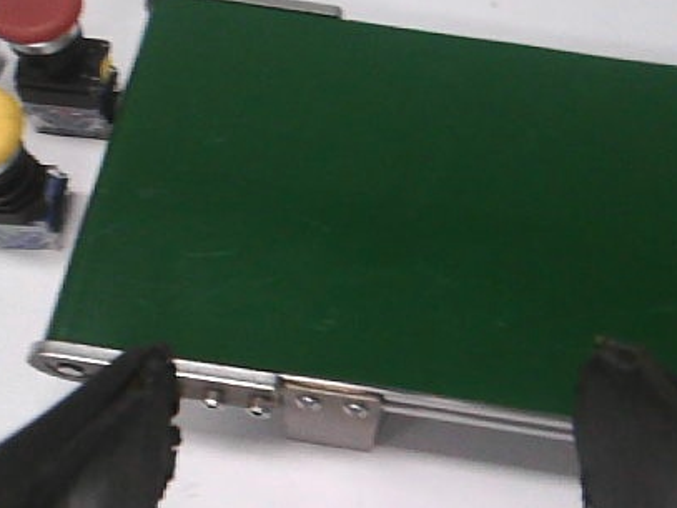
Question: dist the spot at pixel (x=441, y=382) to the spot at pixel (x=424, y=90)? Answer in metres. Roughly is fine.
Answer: Approx. 0.12 metres.

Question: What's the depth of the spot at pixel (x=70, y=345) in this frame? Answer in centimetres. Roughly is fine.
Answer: Approx. 26 centimetres.

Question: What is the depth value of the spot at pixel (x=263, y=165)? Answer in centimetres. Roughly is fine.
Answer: Approx. 30 centimetres.

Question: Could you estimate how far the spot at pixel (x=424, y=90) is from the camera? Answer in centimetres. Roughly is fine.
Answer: Approx. 31 centimetres.

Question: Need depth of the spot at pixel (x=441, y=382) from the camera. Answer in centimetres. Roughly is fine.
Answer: Approx. 26 centimetres.

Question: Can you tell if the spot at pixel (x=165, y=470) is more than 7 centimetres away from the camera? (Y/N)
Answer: Y.

